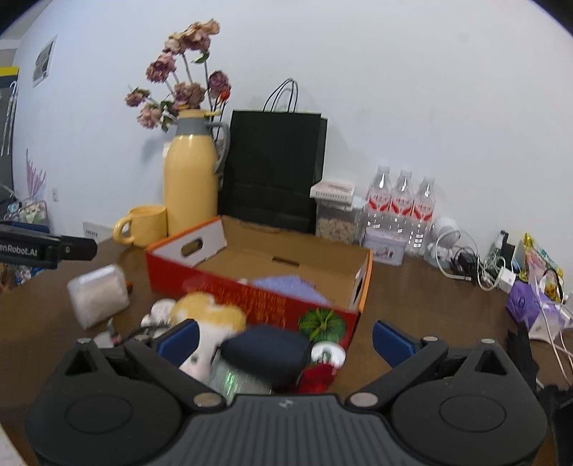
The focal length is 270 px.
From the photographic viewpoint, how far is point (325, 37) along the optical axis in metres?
0.56

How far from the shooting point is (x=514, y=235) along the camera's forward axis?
589 mm

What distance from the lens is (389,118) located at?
60.9cm

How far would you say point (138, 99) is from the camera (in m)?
0.61

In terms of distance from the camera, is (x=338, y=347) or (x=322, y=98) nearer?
(x=338, y=347)

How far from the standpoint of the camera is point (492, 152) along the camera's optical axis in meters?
0.54

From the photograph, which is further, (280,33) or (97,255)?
(280,33)

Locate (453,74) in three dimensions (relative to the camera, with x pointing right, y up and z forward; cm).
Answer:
(46.0, 50.9, 49.3)

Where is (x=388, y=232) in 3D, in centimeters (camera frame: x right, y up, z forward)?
(25.8, 6.7, 64.4)

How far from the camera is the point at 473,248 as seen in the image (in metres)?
0.64

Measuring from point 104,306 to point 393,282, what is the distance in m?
0.53

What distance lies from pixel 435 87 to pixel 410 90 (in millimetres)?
76

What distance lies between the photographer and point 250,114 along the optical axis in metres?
0.62

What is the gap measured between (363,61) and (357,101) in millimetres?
130

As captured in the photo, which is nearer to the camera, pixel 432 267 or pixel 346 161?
pixel 432 267

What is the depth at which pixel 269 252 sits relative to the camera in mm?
561

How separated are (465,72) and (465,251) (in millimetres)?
524

